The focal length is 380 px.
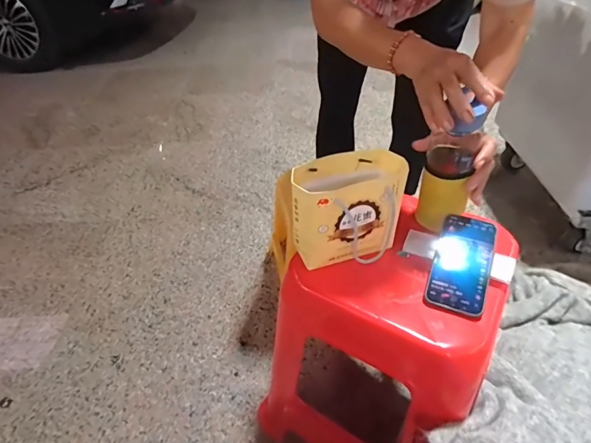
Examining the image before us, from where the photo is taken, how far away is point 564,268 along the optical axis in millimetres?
1070

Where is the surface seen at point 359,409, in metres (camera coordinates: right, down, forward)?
(0.155, 0.465, 0.955)

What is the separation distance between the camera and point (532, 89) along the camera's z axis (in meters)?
1.240

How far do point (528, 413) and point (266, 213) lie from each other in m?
1.028

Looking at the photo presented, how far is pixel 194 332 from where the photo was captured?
1.055 meters

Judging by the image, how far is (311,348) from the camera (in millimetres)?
1021

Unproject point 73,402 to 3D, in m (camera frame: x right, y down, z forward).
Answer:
(-0.537, 0.438, 0.892)

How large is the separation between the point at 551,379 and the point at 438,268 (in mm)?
331

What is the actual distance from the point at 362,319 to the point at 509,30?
55.0 centimetres

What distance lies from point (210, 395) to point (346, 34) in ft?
2.764

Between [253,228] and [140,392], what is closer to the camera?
[140,392]

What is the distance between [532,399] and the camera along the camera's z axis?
0.622 m

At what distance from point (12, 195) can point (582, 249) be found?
202.1cm

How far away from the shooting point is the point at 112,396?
2.976 feet

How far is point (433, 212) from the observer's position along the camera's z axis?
0.629 m

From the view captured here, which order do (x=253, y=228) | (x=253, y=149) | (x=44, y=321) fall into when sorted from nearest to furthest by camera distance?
1. (x=44, y=321)
2. (x=253, y=228)
3. (x=253, y=149)

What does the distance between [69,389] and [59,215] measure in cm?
74.9

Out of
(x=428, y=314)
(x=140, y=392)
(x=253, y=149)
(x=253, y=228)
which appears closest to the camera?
(x=428, y=314)

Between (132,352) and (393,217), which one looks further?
(132,352)

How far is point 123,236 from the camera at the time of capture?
132.5cm

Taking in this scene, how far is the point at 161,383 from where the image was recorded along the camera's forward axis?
936 millimetres

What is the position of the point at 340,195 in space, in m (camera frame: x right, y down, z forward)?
(0.060, -0.036, 0.521)
